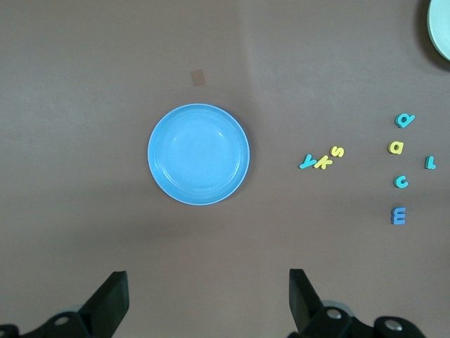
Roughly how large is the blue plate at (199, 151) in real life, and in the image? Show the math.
Physical span ~ 19.6 cm
Edges: (198, 103), (198, 204)
Span in pixels = 204 - 103 = 101 px
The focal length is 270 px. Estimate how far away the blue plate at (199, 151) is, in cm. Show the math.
Depth = focal length * physical span / span in pixels = 270 * 19.6 / 101 = 52.4 cm
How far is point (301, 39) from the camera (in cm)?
51.2
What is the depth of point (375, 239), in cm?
58.1
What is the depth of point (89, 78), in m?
0.524
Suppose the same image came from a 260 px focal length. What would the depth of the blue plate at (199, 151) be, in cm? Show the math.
Depth = focal length * physical span / span in pixels = 260 * 19.6 / 101 = 50.5 cm
